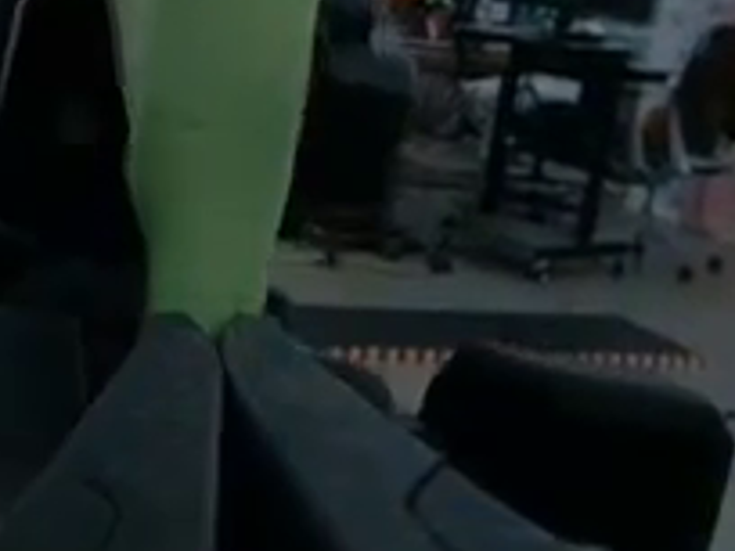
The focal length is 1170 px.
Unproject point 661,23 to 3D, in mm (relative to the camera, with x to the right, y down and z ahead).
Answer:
(1120, -1006, 4895)

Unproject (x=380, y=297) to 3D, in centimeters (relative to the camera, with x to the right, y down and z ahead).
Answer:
(1.9, 6.8, 407.4)

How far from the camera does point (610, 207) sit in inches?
203.75

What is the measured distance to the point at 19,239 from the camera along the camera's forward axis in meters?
0.173

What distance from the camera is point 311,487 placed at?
0.242 feet

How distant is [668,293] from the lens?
480.1cm

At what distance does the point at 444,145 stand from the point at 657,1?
102.1cm

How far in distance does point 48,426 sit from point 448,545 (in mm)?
87

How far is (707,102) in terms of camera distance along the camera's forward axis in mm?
5190

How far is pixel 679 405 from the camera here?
0.600 feet

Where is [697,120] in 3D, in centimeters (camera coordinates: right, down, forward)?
(131.0, -65.3, 517.9)

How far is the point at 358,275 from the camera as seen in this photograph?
4284 mm

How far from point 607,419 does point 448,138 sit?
5.092 metres

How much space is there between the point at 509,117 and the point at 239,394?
5026 mm

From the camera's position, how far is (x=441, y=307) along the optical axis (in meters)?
4.104

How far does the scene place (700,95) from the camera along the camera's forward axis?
16.967 ft
